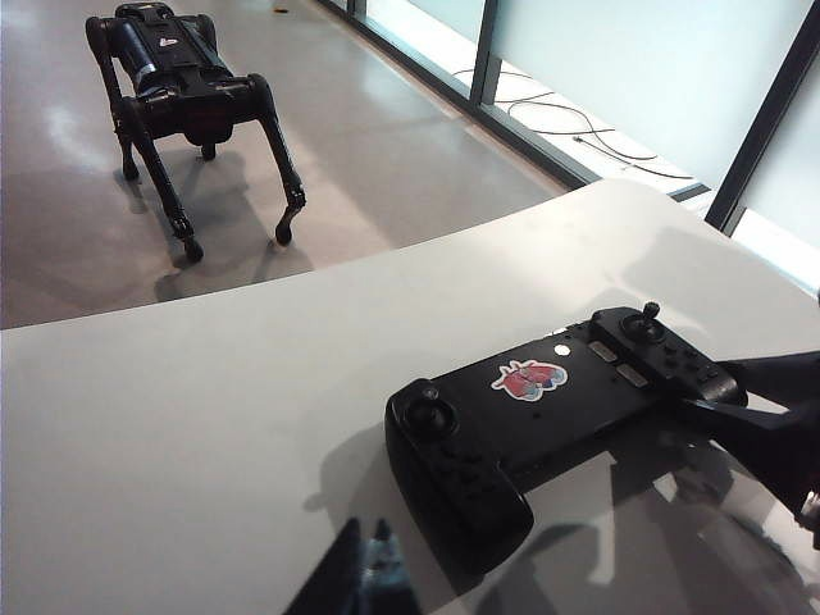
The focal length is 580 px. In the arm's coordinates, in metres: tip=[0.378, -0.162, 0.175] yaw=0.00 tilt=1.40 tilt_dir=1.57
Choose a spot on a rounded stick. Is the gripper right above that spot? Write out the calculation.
Rounded stick: pixel (436, 413)
Going straight down, the gripper lands: below the picture
Offset right in the picture ≈ 0.022 m
Offset up in the picture ≈ 0.174 m
Picture right, in the arm's axes = (cos(yaw), sin(yaw)) = (cos(0.00), sin(0.00)) = (1.000, 0.000)
Picture up, in the arm's axes = (-sin(yaw), cos(yaw)) = (0.000, 1.000)
Move = offset right · picture right + offset up · picture up = 0.022 · (1.000, 0.000) + 0.174 · (0.000, 1.000) = (0.022, 0.174) m
New position = tip + move = (0.378, -0.162) + (0.022, 0.174) = (0.400, 0.012) m
Length of the move = √(0.022² + 0.174²) = 0.175 m
Lined up (within 0.02 m)? 0.175 ≥ 0.02, so no
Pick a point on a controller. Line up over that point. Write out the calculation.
Controller: pixel (551, 410)
Going straight down, the gripper lands: below the picture
Offset right in the picture ≈ 0.095 m
Offset up in the picture ≈ 0.194 m
Picture right, in the arm's axes = (cos(yaw), sin(yaw)) = (cos(0.00), sin(0.00)) = (1.000, 0.000)
Picture up, in the arm's axes = (-sin(yaw), cos(yaw)) = (0.000, 1.000)
Move = offset right · picture right + offset up · picture up = 0.095 · (1.000, 0.000) + 0.194 · (0.000, 1.000) = (0.095, 0.194) m
New position = tip + move = (0.378, -0.162) + (0.095, 0.194) = (0.473, 0.032) m
Length of the move = √(0.095² + 0.194²) = 0.216 m
Lined up before moving (within 0.02 m)? 0.216 ≥ 0.02, so no
